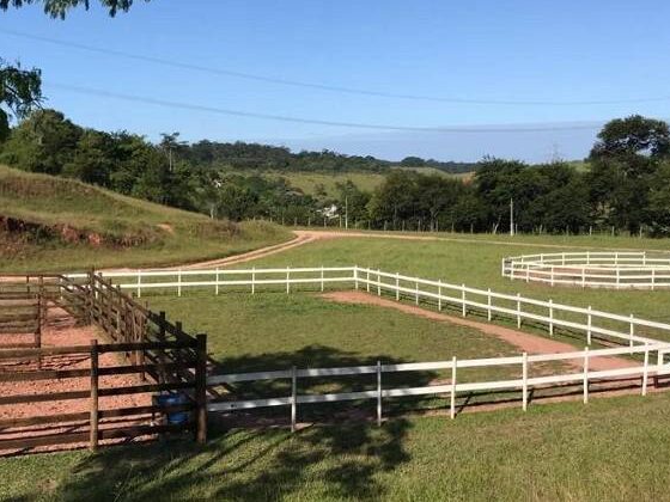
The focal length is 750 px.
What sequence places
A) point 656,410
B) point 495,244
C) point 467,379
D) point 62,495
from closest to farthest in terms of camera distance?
point 62,495 → point 656,410 → point 467,379 → point 495,244

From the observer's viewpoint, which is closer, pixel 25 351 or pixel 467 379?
pixel 25 351

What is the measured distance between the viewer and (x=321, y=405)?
38.6 ft

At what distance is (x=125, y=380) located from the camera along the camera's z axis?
13381 mm

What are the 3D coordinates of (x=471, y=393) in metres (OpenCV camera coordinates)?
(2.31, 2.41, 12.68)

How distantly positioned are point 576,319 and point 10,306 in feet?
49.2

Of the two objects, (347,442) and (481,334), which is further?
(481,334)

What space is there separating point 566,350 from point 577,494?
10213 millimetres

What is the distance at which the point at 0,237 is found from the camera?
4232cm

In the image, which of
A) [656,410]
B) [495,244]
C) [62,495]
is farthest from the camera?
[495,244]

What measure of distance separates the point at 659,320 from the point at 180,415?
15655 mm

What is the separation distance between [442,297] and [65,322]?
1130 centimetres

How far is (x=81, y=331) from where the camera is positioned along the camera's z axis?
64.5 feet

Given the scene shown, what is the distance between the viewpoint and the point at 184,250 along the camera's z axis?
48893mm

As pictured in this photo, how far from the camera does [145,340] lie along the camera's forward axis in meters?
13.2

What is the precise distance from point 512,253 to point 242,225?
2380 cm

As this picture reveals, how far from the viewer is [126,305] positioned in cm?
1546

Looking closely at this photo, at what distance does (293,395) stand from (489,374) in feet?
17.3

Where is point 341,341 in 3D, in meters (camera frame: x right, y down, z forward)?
(0.15, 2.13, 17.71)

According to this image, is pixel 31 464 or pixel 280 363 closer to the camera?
pixel 31 464

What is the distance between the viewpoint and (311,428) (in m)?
10.2

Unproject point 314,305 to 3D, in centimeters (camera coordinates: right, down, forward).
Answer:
(-69, 180, 2484)

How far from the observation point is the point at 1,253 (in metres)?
41.4
